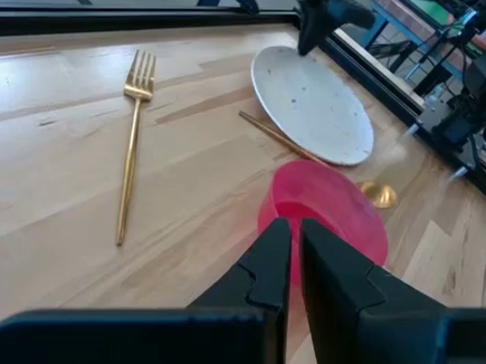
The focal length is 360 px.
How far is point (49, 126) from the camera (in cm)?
28.7
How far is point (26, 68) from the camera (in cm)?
31.4
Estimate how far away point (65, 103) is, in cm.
31.0
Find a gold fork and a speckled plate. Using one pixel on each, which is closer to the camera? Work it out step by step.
Gold fork: at (139, 79), depth ~ 37.6 cm
Speckled plate: at (311, 103), depth ~ 53.1 cm
Compare the depths: 37.6 < 53.1
Closer to the camera: gold fork
